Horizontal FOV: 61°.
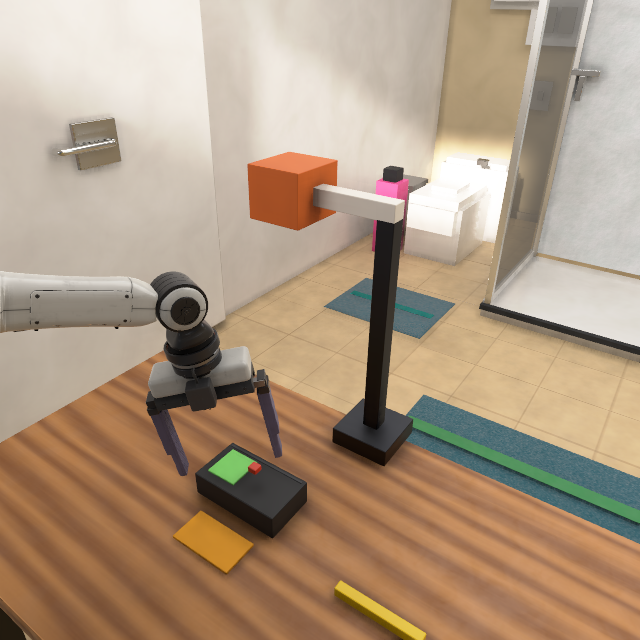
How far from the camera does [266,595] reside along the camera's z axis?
74.7 cm

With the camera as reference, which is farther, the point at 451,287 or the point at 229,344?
the point at 451,287

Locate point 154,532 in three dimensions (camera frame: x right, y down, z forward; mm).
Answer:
(-252, 324, 834)

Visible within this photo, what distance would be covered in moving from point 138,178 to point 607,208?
270.1 centimetres

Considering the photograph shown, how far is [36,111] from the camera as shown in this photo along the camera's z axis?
180.1 centimetres

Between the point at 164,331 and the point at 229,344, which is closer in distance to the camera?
the point at 164,331

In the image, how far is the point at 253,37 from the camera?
2.585 meters

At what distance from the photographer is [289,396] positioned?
3.715 ft

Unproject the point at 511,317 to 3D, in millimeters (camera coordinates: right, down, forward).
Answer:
(1021, -13, 2919)

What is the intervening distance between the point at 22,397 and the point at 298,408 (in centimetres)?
145.2

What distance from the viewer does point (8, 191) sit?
1802 millimetres

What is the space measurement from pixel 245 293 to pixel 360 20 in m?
1.768

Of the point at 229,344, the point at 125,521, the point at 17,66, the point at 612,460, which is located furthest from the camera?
the point at 229,344

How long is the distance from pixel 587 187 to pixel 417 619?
10.591 ft

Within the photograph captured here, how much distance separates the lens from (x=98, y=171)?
2052 millimetres

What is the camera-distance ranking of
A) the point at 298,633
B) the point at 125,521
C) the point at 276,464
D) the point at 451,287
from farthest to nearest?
1. the point at 451,287
2. the point at 276,464
3. the point at 125,521
4. the point at 298,633

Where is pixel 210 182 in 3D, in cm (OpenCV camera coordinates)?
(-50.9, -63.9, 254.5)

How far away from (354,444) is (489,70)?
405.8 centimetres

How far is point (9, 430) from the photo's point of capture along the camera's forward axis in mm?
2059

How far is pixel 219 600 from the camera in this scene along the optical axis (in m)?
0.740

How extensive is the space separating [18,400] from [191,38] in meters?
1.578

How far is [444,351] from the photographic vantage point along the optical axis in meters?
2.737

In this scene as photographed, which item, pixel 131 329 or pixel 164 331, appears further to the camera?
pixel 164 331
